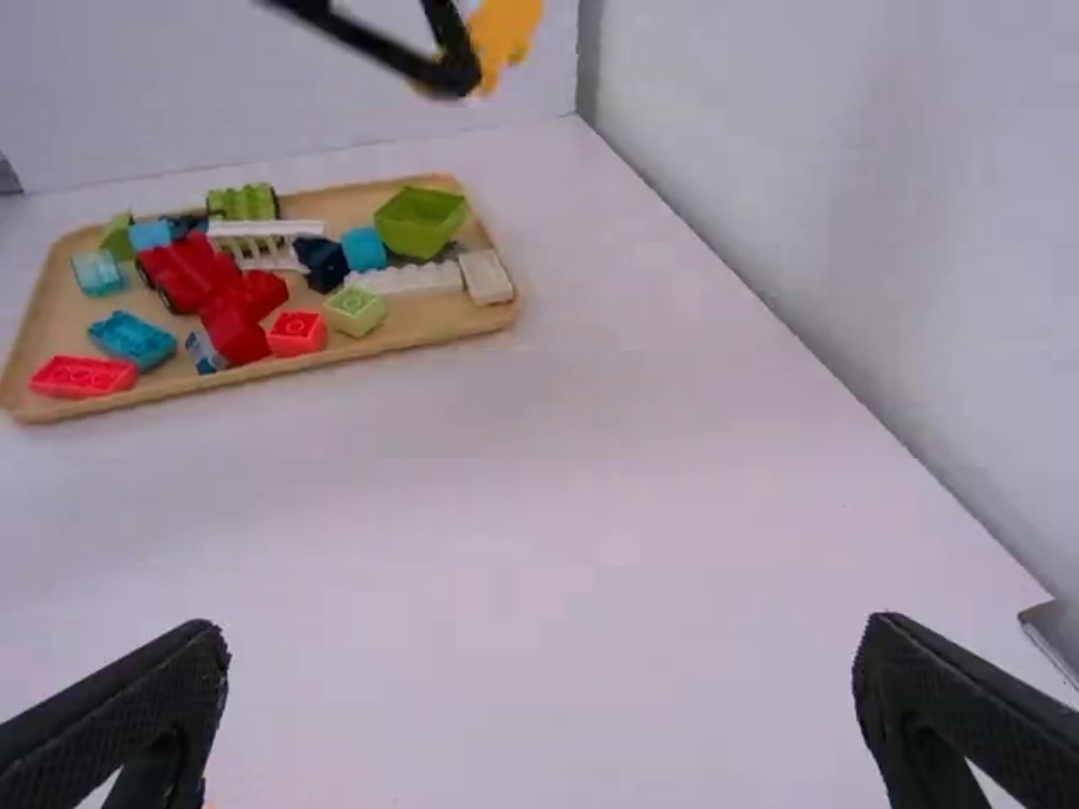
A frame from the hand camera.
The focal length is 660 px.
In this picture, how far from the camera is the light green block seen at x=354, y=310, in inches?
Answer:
Depth: 19.7 in.
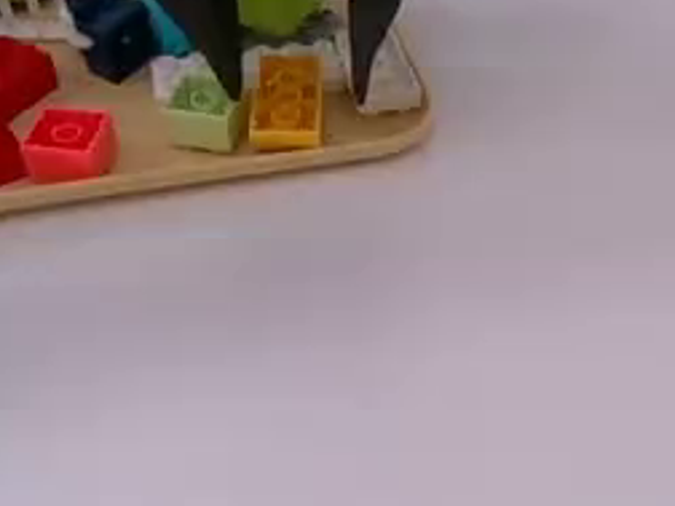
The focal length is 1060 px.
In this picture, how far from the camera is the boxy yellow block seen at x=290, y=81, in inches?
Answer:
Depth: 20.3 in.
